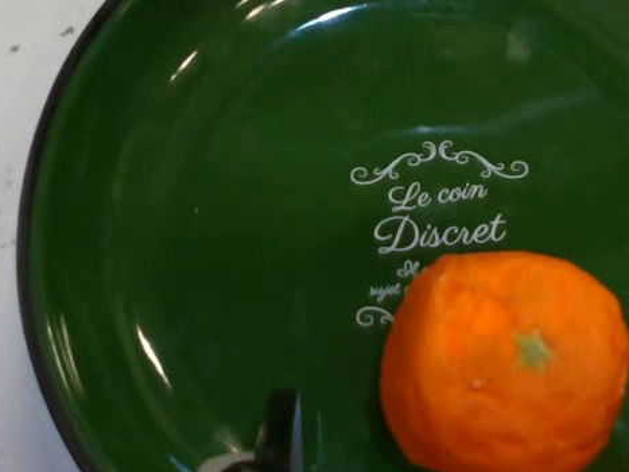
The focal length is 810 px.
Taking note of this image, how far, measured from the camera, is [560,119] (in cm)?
25.8

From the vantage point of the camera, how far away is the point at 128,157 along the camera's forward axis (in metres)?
0.25

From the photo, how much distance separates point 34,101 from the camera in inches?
10.59

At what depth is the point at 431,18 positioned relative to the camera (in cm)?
26.8

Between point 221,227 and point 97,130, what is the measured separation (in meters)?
0.05

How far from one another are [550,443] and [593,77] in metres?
0.13

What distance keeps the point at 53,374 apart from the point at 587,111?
6.97 inches

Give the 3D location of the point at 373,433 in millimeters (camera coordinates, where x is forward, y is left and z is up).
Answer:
(232, -17, -57)

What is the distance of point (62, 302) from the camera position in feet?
0.73

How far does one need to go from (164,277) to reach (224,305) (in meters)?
0.02

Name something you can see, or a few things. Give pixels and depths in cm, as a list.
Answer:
- plate [205, 283]: 24.6 cm

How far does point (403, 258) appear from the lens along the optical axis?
24.7cm

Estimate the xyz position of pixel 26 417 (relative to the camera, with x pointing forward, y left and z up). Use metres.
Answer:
(0.239, 0.084, -0.053)

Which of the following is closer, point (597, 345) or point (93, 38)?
point (597, 345)

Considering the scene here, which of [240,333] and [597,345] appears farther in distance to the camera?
[240,333]

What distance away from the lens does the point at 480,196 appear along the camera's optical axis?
0.25 metres

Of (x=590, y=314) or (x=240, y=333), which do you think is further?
(x=240, y=333)

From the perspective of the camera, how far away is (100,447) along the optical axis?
0.21 meters
